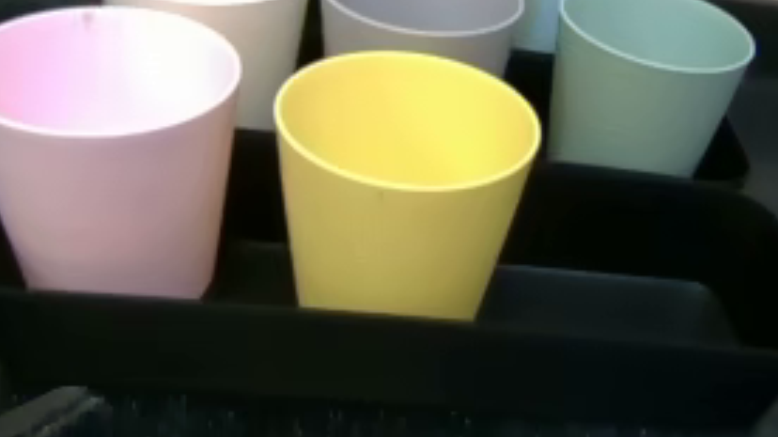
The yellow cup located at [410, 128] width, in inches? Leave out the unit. 2.5
